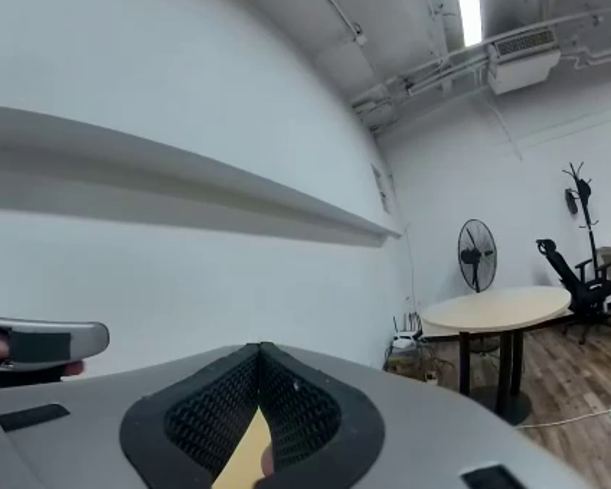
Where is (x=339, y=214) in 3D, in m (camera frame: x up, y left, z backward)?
(0.183, -0.209, -1.346)

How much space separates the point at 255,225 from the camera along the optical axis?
2.782 ft

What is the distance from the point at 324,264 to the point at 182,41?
1.239 m

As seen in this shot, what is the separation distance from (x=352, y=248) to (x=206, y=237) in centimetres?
124.7

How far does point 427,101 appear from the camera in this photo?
8.835 ft

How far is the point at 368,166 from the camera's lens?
2165 millimetres

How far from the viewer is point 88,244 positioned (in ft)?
1.120

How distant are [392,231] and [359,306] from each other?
1.150m

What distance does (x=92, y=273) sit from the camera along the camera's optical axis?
34.1 centimetres

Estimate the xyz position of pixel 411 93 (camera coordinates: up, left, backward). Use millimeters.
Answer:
(1843, -1412, -2370)

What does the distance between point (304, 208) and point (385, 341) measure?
1.645 m

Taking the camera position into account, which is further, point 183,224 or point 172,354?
point 183,224

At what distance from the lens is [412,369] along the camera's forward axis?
5.669ft

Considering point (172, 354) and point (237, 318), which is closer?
point (172, 354)

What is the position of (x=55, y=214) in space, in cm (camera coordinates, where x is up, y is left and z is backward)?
(6.5, 53.8, -27.9)

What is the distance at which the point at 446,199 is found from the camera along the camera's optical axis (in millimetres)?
2680

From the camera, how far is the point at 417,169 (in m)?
2.874

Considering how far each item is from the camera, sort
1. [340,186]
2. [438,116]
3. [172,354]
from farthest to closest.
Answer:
[438,116]
[340,186]
[172,354]

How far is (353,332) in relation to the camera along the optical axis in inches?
56.87

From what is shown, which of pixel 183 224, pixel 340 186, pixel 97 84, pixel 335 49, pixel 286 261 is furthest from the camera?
pixel 335 49

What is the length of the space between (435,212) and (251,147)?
9.181 ft

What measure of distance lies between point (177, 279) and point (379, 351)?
188.2 centimetres
